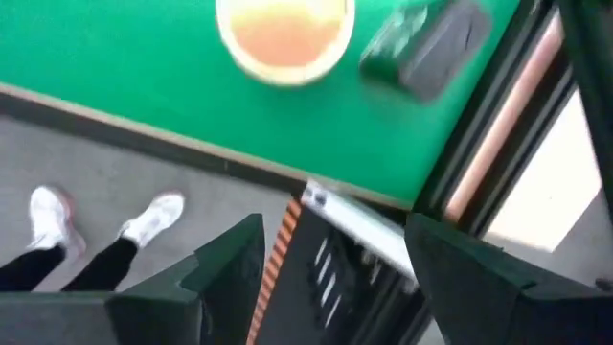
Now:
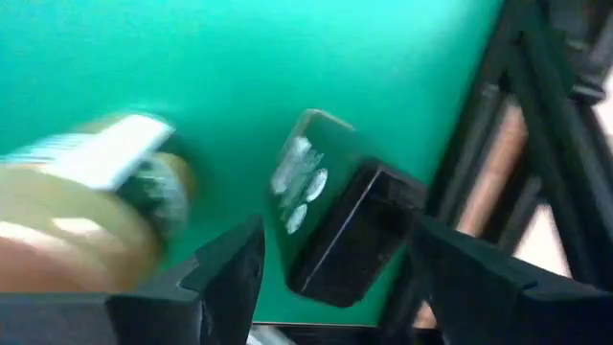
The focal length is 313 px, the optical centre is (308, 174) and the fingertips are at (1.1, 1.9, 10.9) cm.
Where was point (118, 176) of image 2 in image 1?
out of view
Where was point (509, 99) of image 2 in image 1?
[549, 15]
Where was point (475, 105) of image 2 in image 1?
[520, 25]
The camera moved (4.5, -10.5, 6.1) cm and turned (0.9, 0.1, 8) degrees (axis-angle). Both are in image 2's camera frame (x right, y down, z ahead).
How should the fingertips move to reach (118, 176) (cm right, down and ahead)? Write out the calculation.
Match in image 1: out of view, so can't triangulate
Depth ≈ 9.3 cm
Right of the camera = (x - centre x) · depth / focal length = (118 - 308) · 9.3 / 313 = -5.6 cm
Down from the camera = (y - centre y) · depth / focal length = (176 - 174) · 9.3 / 313 = 0.1 cm
From the fingertips = (right, down, depth) - fingertips = (-5.6, 0.1, 9.3) - (1.1, 1.9, 10.9) = (-6.7, -1.8, -1.6) cm
Is that point where the fingertips would close? no
